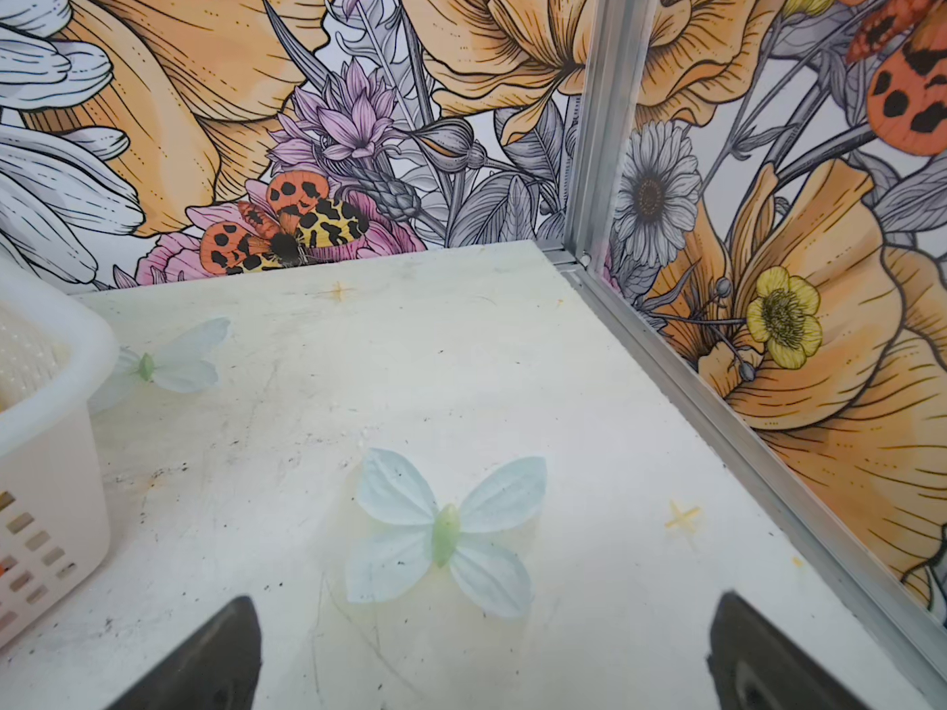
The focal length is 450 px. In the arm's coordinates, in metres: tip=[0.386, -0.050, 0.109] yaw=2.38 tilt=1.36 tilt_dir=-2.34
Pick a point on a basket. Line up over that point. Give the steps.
Basket: at (25, 352)
Spot straight below the gripper: below the picture
Error right in the picture: about -0.192 m
Error up in the picture: about 0.111 m
Picture right, in the arm's axes = (cos(yaw), sin(yaw)) = (cos(2.38), sin(2.38)) = (-0.724, 0.690)
Picture up, in the arm's axes = (-sin(yaw), cos(yaw)) = (-0.690, -0.724)
Move = error right * picture right + error up * picture up = -0.192 * (-0.724, 0.690) + 0.111 * (-0.690, -0.724) = (0.062, -0.213) m
Target = tip + move = (0.386, -0.050) + (0.062, -0.213) = (0.448, -0.263) m
Length of the move = sqrt(0.062^2 + (-0.213)^2) = 0.222 m
Already lined up (within 0.02 m)? 0.222 >= 0.02, so no
